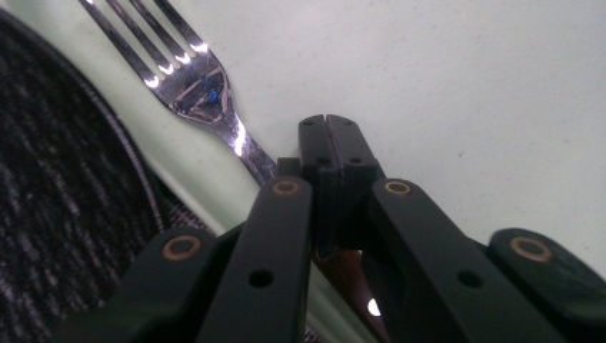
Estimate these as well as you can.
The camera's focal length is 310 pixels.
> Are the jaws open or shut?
The jaws are shut.
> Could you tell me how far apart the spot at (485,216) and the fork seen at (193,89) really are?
4.4 in
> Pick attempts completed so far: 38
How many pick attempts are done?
38 pick attempts are done.
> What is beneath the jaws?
A metal fork is beneath the jaws.
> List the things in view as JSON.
["fork", "black gripper", "white surface", "dark textured object with a curved edge"]
